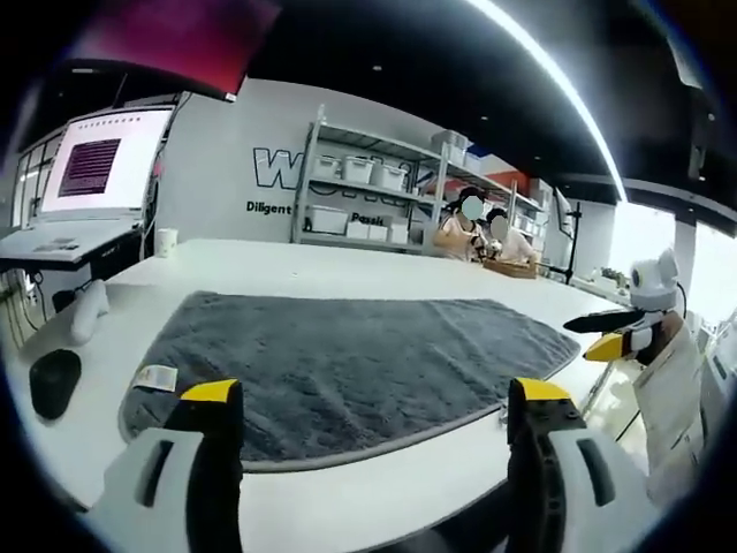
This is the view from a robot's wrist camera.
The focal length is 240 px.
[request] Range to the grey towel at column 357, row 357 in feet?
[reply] 0.9
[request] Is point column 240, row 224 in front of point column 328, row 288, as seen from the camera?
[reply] no
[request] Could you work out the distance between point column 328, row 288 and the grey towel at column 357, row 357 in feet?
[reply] 0.9
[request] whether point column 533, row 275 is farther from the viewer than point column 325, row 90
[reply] no
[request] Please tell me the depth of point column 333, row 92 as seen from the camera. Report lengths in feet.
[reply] 7.9
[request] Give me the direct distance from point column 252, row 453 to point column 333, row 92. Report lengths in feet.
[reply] 11.1
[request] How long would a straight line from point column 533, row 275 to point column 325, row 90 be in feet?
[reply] 10.0
